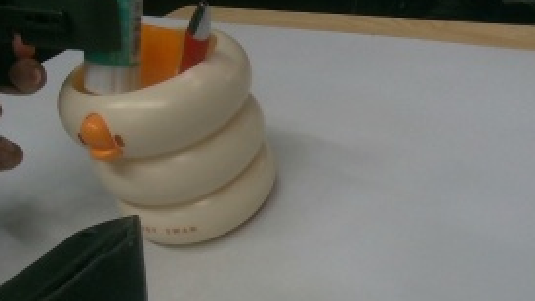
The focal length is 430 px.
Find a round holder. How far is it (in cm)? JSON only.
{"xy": [172, 135], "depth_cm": 20.0}
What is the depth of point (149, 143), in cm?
19.9
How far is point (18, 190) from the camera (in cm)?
33.3
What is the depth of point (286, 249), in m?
0.243
